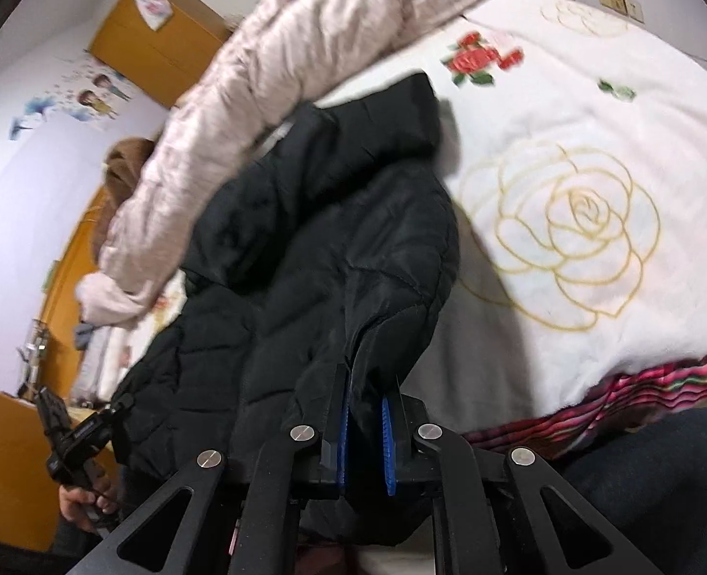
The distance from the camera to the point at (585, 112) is 198 mm.
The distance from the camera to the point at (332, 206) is 339 mm.
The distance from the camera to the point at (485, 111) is 292 mm.
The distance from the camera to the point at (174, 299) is 680 mm.
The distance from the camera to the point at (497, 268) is 223 mm.
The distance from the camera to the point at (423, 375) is 231 mm.
